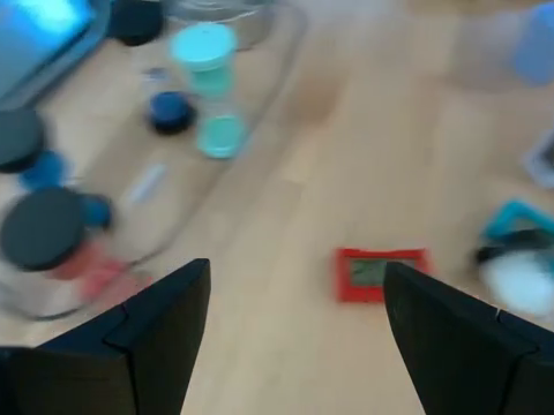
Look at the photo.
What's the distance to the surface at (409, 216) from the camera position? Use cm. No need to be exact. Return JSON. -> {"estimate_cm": 29}
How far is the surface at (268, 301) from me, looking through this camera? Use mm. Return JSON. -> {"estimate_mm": 258}
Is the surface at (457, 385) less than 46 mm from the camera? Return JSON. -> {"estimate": false}
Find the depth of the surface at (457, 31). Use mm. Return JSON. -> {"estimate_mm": 420}
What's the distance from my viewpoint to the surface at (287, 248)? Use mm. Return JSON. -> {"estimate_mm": 280}
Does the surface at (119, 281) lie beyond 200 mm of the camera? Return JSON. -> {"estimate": true}
